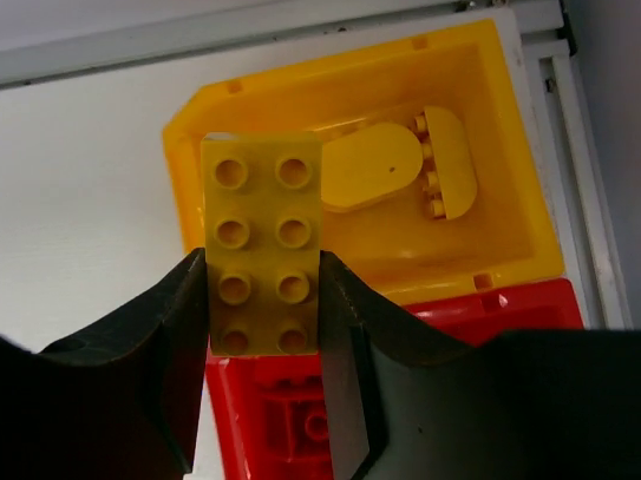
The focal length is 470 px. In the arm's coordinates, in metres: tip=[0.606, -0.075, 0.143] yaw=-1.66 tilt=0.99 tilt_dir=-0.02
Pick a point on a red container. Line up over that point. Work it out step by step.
Red container: at (268, 400)
Going straight down, the gripper lands at: (262, 260)
Error right in the picture: about -0.011 m
Error up in the picture: about -0.074 m
Picture right, in the arm's axes = (cos(yaw), sin(yaw)) = (cos(-1.66), sin(-1.66)) = (-0.089, -0.996)
Picture up, in the arm's axes = (-sin(yaw), cos(yaw)) = (0.996, -0.089)
Move = error right * picture right + error up * picture up = -0.011 * (-0.089, -0.996) + (-0.074) * (0.996, -0.089) = (-0.073, 0.018) m
Target = tip + move = (0.606, -0.075) + (-0.073, 0.018) = (0.533, -0.057) m
Distance to move = sqrt((-0.073)^2 + 0.018^2) = 0.075 m
Lined up to begin with (within 0.02 m)? 0.075 >= 0.02, so no
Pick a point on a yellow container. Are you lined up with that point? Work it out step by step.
Yellow container: at (417, 256)
Going straight down, the gripper lands at: (262, 260)
Error right in the picture: about 0.074 m
Error up in the picture: about 0.001 m
Picture right, in the arm's axes = (cos(yaw), sin(yaw)) = (cos(-1.66), sin(-1.66)) = (-0.089, -0.996)
Picture up, in the arm's axes = (-sin(yaw), cos(yaw)) = (0.996, -0.089)
Move = error right * picture right + error up * picture up = 0.074 * (-0.089, -0.996) + 0.001 * (0.996, -0.089) = (-0.006, -0.074) m
Target = tip + move = (0.606, -0.075) + (-0.006, -0.074) = (0.600, -0.149) m
Distance to move = sqrt((-0.006)^2 + (-0.074)^2) = 0.074 m
Lined up (within 0.02 m)? 0.074 >= 0.02, so no
